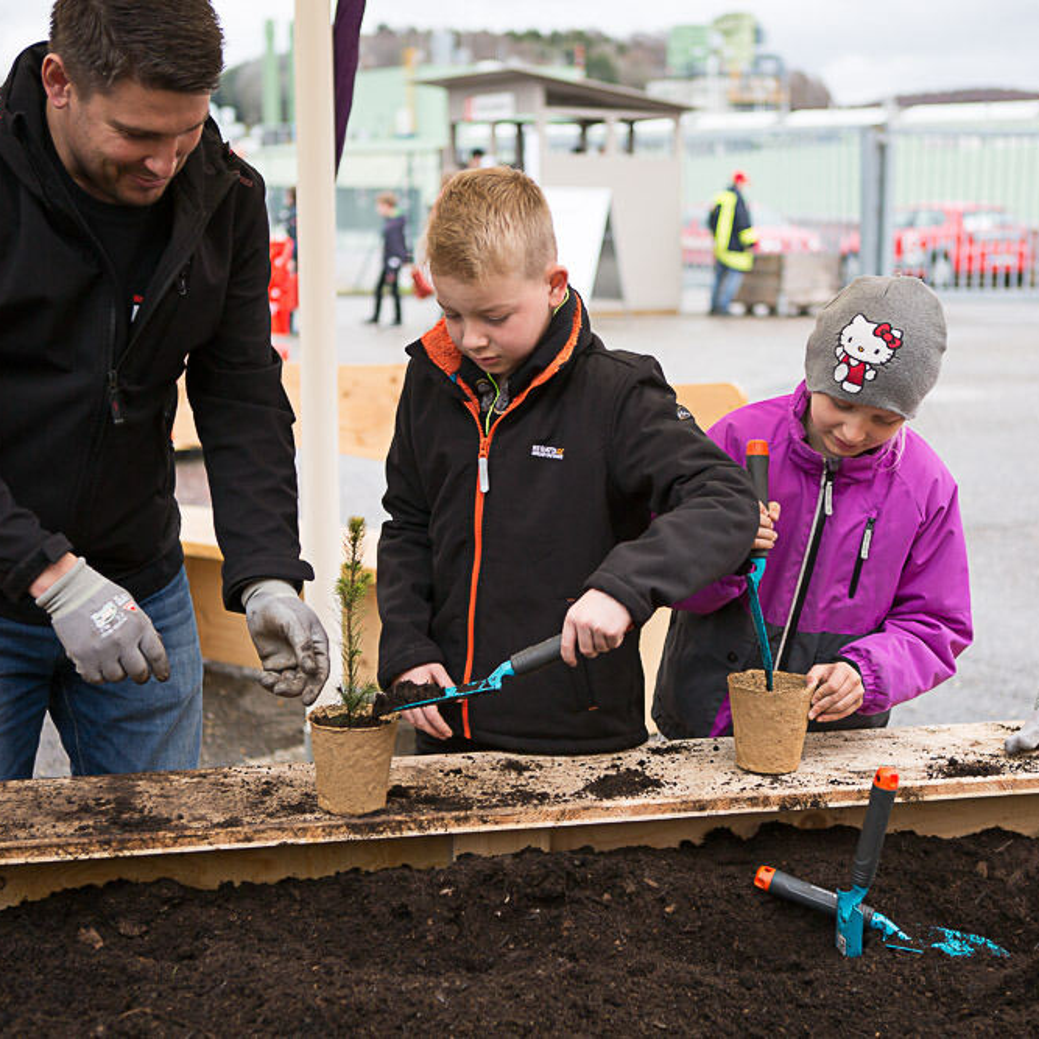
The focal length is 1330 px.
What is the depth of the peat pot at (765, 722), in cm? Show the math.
Opposite edges: (762, 670), (762, 774)
Physical span ≈ 14.7 cm
Span in pixels = 774 - 670 = 104 px
Depth = focal length × physical span / span in pixels = 1330 × 14.7 / 104 = 188.0 cm
